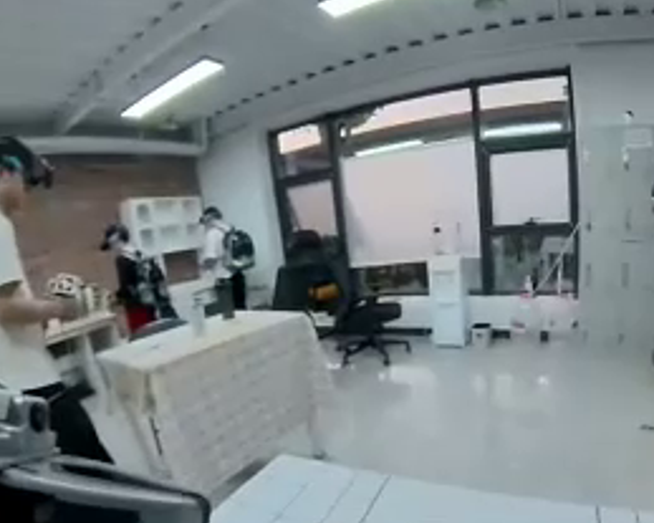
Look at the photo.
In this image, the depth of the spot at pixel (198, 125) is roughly 16.8 feet.
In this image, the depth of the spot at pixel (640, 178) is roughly 7.5 feet.
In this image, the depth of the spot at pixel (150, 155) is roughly 16.0 feet.
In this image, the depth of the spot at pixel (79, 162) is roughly 13.7 feet.
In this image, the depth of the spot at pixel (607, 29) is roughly 8.5 feet.
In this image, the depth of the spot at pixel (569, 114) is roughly 10.2 feet.
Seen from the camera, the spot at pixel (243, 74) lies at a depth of 13.2 feet.
